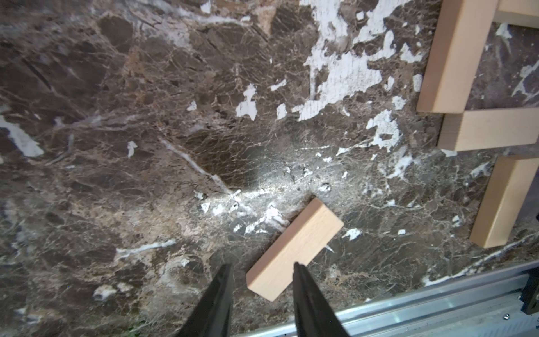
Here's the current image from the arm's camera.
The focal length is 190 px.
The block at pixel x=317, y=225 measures 3.2 cm across.
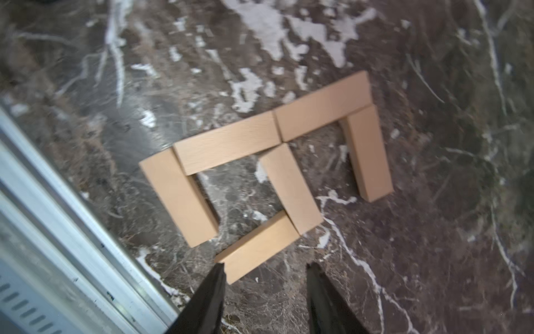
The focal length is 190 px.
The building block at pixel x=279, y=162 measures 3.0 cm across.
